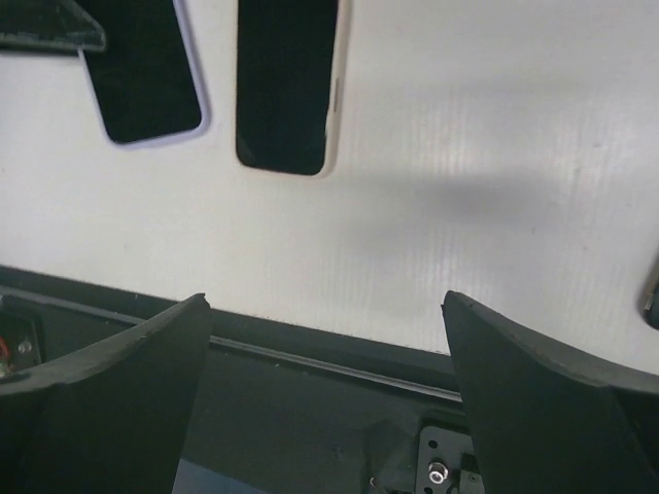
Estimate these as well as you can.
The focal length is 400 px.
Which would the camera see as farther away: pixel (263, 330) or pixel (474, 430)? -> Pixel (263, 330).
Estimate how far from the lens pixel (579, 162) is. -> About 211 mm.
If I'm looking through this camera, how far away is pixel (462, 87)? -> About 224 mm.
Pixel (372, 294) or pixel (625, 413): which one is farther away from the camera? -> Pixel (372, 294).
